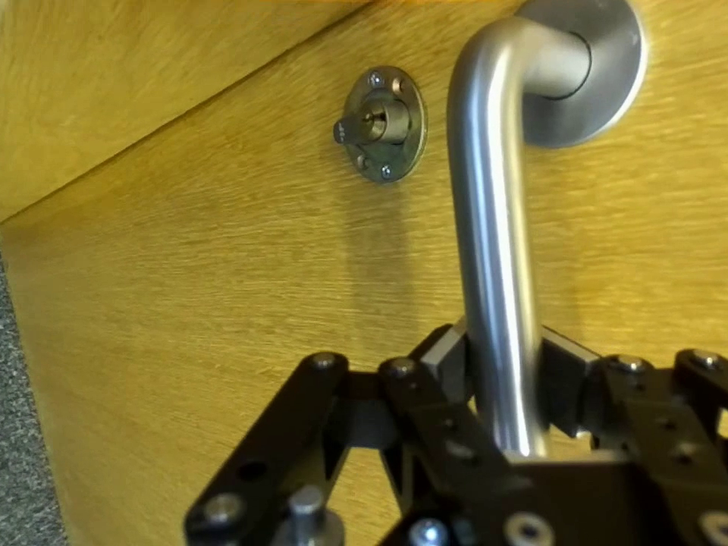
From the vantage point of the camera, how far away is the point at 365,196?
0.237m

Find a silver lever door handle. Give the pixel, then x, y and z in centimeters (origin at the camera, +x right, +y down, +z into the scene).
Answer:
(495, 228), at (3.2, -1.1, 12.6)

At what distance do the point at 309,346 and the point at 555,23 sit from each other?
201mm

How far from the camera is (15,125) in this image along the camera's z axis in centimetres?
31.9

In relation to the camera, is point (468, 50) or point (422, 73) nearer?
point (468, 50)

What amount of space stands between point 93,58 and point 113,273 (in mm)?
314

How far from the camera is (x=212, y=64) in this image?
25.7 cm

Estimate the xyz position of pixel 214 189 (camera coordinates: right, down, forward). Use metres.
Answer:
(-0.096, -0.054, 0.338)

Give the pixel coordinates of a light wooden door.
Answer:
(211, 303)

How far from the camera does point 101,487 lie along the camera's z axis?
699mm

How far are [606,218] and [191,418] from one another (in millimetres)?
376

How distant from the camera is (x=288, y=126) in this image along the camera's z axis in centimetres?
26.9

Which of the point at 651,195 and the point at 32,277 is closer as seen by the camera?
the point at 651,195

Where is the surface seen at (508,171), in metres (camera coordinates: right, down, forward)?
(0.035, -0.025, 0.125)

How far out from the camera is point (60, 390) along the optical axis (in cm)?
76.5

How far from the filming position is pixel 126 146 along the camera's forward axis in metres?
0.413

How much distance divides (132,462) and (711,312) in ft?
1.931

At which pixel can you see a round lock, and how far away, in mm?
(385, 125), 200 mm

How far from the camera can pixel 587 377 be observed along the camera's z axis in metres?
0.125

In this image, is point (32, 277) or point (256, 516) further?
point (32, 277)
